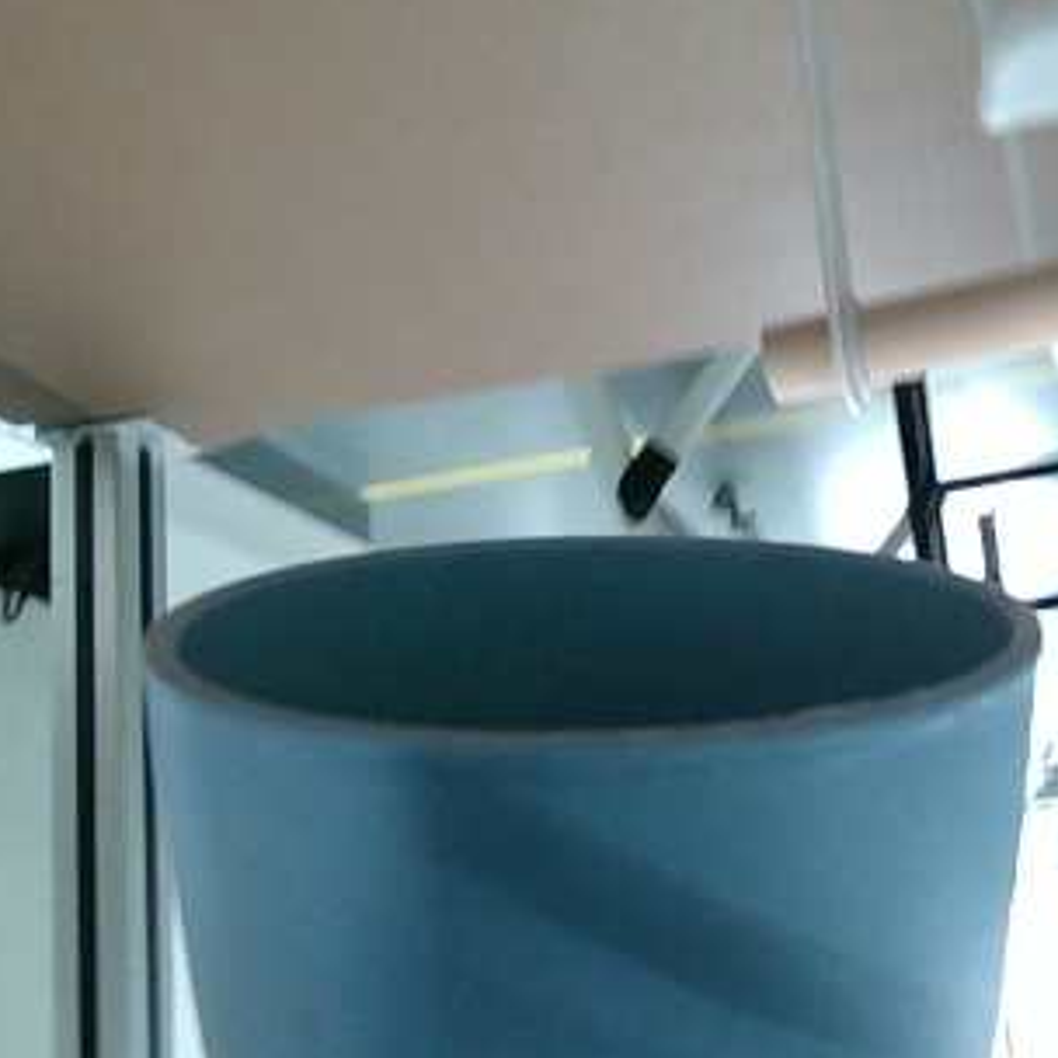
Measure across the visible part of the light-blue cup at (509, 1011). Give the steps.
Actual size ≈ 6.4 cm
Edge pixels: (203, 1011), (993, 1011)
Size in the image = 993 − 203 = 790 px
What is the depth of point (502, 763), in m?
0.088
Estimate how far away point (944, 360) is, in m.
0.224
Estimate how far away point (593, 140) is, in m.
0.453
